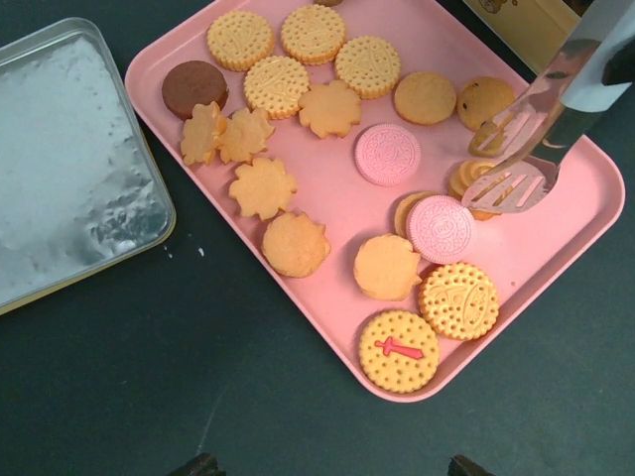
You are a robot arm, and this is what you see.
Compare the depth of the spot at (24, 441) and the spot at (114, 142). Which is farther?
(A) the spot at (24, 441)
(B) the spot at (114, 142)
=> B
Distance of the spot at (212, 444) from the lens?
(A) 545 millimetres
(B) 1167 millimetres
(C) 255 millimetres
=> C
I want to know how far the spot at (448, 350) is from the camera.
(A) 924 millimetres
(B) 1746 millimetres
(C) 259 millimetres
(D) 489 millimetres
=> C
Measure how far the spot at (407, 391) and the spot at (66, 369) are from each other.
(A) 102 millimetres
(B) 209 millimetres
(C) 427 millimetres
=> B
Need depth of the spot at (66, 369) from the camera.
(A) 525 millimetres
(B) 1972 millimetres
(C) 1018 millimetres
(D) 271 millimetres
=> D
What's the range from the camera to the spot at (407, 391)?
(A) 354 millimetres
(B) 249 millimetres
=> B
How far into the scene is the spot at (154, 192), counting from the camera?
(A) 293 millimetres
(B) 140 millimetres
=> A
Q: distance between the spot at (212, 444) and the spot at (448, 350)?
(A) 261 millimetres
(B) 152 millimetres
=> B
